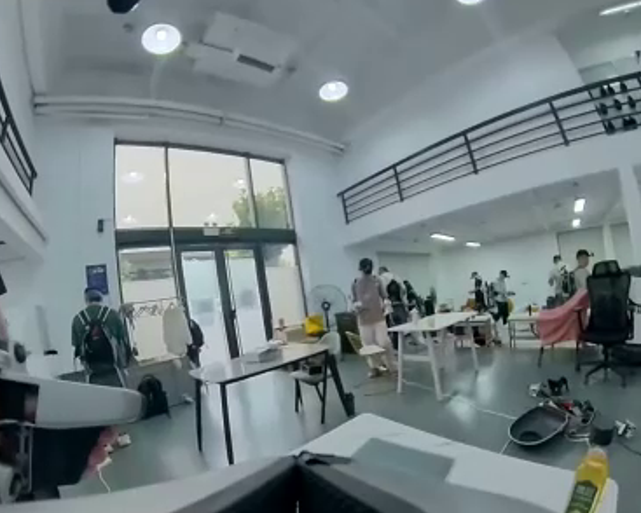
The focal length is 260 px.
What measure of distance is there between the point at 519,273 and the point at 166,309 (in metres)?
5.524

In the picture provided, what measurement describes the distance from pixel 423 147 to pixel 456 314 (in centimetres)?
305.5

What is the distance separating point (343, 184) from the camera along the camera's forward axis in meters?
5.916

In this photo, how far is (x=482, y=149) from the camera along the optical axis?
3.789m

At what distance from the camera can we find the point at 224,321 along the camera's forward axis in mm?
4056

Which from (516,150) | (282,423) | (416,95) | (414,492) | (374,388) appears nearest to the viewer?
(414,492)

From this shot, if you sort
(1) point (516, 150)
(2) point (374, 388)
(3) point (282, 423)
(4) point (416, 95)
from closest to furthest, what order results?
(3) point (282, 423) → (2) point (374, 388) → (1) point (516, 150) → (4) point (416, 95)

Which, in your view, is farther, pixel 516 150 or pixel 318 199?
pixel 318 199

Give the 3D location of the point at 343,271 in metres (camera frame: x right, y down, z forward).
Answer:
(0.470, 0.296, 5.450)

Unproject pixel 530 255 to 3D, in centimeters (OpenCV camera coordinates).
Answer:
(338.5, -16.6, 377.0)

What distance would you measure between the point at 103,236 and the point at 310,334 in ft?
11.398

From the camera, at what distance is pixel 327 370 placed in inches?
90.10

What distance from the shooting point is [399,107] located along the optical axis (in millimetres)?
4871

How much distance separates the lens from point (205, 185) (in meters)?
4.362

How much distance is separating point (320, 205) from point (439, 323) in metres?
3.678

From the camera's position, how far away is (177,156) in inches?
163.55

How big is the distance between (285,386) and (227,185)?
140.15 inches

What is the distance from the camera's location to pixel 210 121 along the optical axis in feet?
13.594

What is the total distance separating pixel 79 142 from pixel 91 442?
4790mm

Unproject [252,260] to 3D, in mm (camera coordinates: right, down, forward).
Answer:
(-1201, 54, 4599)

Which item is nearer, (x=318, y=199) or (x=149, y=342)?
(x=149, y=342)

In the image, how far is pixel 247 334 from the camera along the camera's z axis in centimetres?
420.1

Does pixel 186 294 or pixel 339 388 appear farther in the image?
pixel 186 294
